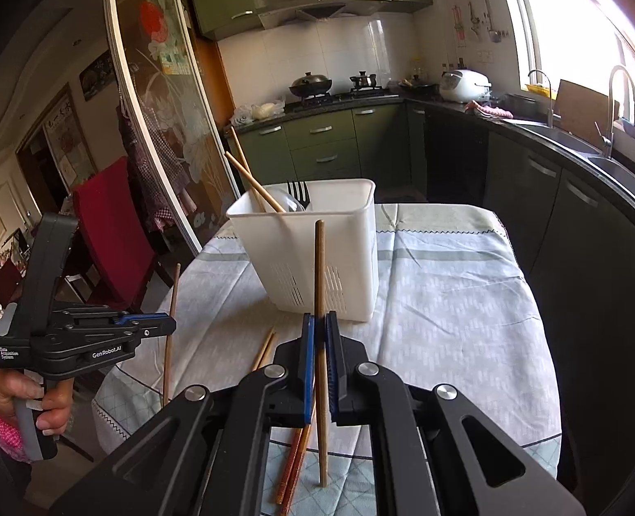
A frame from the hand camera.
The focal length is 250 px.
> Estimate how far from the lens point (228, 367) is.
A: 12.9 centimeters B: 6.0 centimeters C: 60.3 centimeters D: 27.9 centimeters
D: 27.9 centimeters
> Estimate how far from the lens point (391, 444) is.
A: 10.4 centimeters B: 4.7 centimeters
B: 4.7 centimeters
> Estimate how far from the lens point (335, 389) is.
A: 3.7 centimeters B: 14.7 centimeters C: 7.3 centimeters
C: 7.3 centimeters
> Estimate how far from the lens point (486, 329) is.
A: 11.3 centimeters B: 24.2 centimeters
B: 24.2 centimeters
> Estimate how far from the lens point (170, 394) is.
A: 5.6 centimeters B: 11.9 centimeters C: 25.3 centimeters D: 2.7 centimeters
C: 25.3 centimeters
> Estimate how far from the lens point (334, 153) is.
A: 166.0 centimeters B: 86.0 centimeters C: 618.1 centimeters D: 320.3 centimeters
A: 166.0 centimeters
